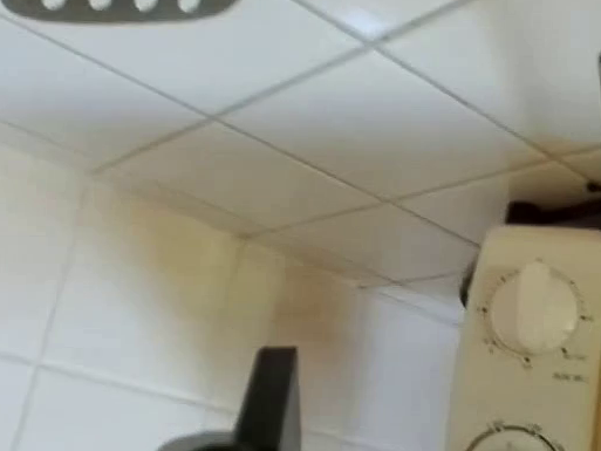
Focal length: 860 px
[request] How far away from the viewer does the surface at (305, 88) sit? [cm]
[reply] 35.7 cm
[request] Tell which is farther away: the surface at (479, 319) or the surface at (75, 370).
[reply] the surface at (75, 370)
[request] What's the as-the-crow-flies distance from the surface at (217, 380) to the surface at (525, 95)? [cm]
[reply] 31.3 cm
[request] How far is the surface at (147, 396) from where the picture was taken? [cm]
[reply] 53.0 cm
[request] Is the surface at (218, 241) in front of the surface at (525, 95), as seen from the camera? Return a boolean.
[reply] false
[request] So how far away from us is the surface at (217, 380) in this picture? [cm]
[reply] 56.0 cm
